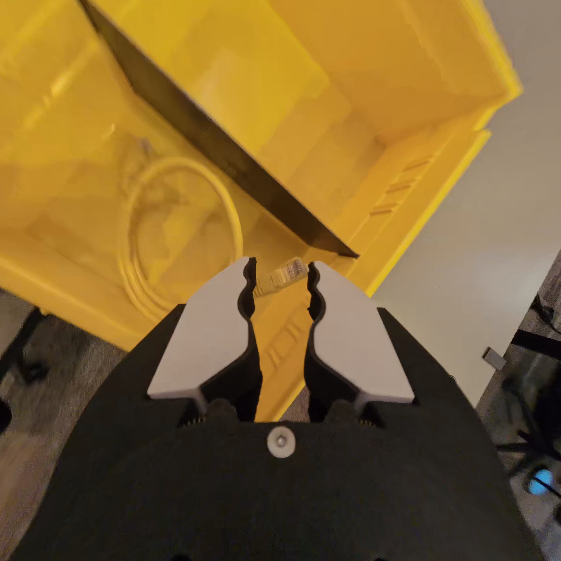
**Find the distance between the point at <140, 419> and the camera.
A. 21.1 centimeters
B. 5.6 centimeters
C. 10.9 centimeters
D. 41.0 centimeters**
B

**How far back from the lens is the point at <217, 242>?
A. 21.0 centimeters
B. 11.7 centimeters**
A

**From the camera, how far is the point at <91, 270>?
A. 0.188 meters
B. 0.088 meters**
A

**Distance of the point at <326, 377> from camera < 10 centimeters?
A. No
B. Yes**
B

